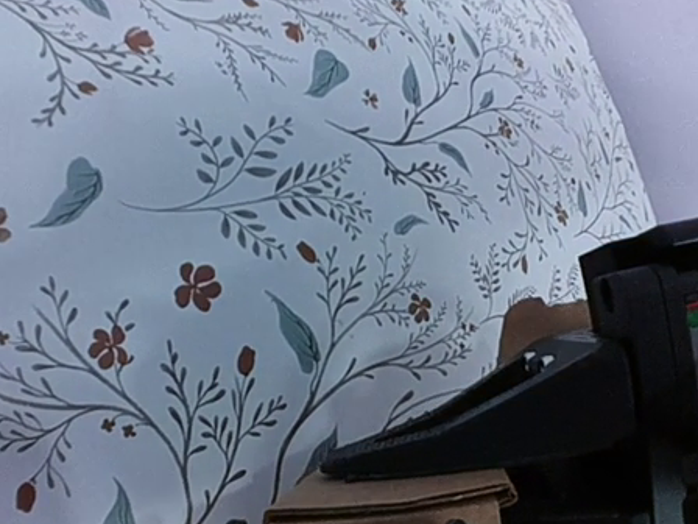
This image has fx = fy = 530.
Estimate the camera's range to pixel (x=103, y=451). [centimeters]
13.3
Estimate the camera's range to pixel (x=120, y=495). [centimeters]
13.2
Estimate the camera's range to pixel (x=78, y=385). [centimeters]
13.4
